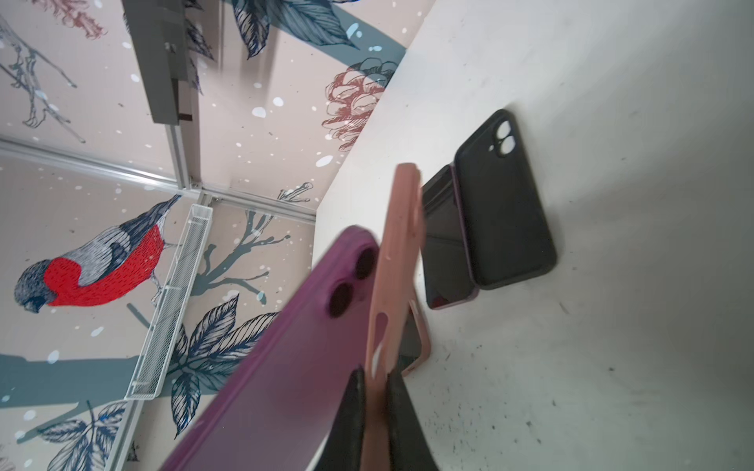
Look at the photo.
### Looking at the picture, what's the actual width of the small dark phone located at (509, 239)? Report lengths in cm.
7.4 cm

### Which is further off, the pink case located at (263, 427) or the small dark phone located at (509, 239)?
the small dark phone

